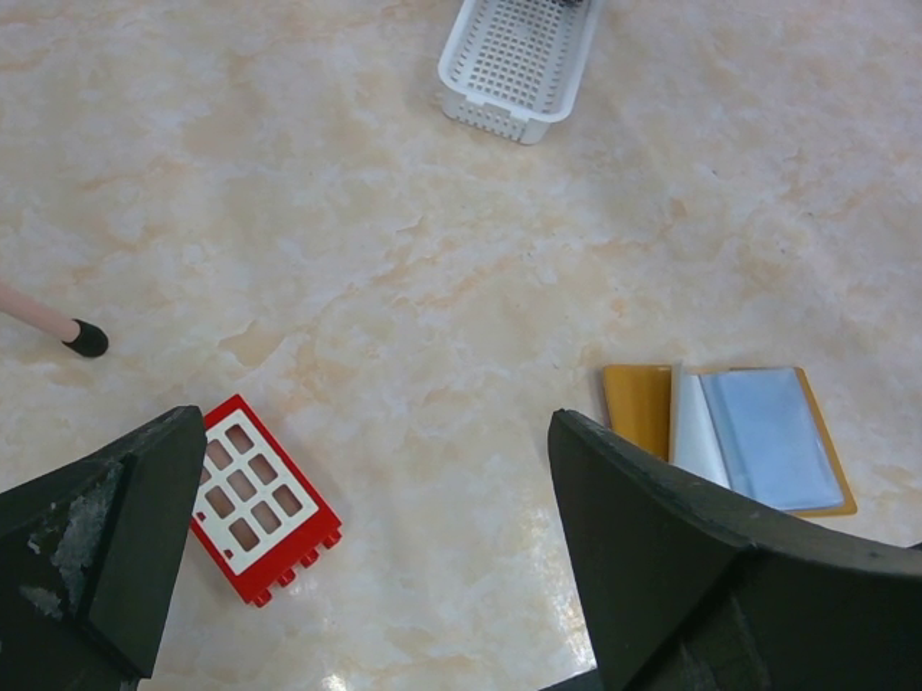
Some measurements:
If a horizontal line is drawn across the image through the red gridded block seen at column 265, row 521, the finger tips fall above it.
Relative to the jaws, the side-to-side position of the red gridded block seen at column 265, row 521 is 6cm left.
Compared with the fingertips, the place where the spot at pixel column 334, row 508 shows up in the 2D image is lower.
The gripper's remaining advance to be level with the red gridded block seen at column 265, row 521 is 6cm.
